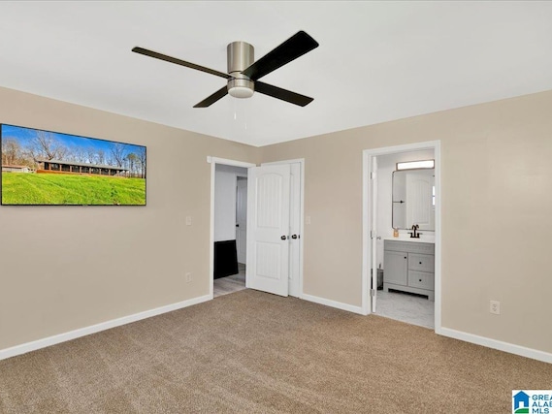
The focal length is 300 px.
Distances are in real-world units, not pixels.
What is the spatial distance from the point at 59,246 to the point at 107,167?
37.1 inches

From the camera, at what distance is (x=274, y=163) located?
16.1 feet

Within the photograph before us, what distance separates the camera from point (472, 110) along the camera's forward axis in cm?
313

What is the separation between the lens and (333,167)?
4.19 m

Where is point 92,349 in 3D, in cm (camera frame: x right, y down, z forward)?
(-173, 134, 274)

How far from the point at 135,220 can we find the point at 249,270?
218 cm

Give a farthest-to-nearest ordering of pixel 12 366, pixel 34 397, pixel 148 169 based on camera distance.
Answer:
pixel 148 169 > pixel 12 366 > pixel 34 397

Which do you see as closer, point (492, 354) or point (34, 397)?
point (34, 397)

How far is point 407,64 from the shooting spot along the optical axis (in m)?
2.25

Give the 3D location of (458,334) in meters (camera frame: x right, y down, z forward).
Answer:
(1.89, 1.33, 3.18)

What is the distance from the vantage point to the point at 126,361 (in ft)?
8.35

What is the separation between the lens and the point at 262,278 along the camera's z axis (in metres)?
4.86

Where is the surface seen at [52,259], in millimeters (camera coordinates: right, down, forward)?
(-2193, 514, 2831)

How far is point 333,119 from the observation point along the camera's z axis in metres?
3.60

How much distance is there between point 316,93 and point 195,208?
2.29m

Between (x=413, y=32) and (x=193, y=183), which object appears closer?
(x=413, y=32)

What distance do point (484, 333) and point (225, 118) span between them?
3559 millimetres

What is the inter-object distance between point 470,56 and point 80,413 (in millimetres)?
3583

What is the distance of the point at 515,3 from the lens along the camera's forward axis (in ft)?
5.28

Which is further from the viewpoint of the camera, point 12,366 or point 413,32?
point 12,366

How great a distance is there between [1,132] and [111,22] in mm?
1707

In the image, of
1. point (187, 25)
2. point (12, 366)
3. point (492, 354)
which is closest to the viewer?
point (187, 25)

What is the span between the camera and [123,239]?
3377 mm
